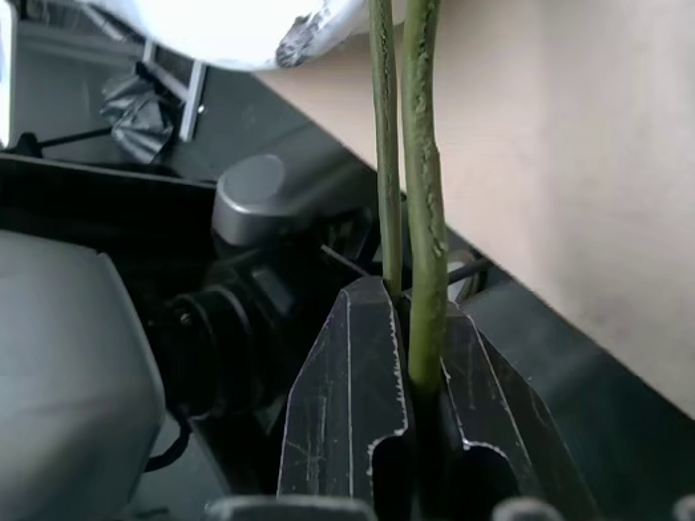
(1) Camera-to-spot at (574, 136) range? Give it in cm. Leave out the unit.
Solution: 12.5
(2) Camera-to-spot at (568, 120) range? Give it in cm. Leave out the unit.
Solution: 12.6
(3) Camera-to-spot at (679, 314) range? Give it in cm. Leave out the unit.
Solution: 11.2
(4) Camera-to-spot at (331, 198) range? Give it in cm. Leave out the unit.
Solution: 42.0
(5) Camera-to-spot at (693, 184) range? Give it in cm. Leave out the unit.
Solution: 10.8
(6) Camera-to-spot at (497, 59) range? Give it in cm. Leave out the unit.
Solution: 13.8
(7) Judging from the image, how far is the spot at (568, 120) from the spot at (497, 59)? Give it in cm. Leave out the unit.
Solution: 2.6
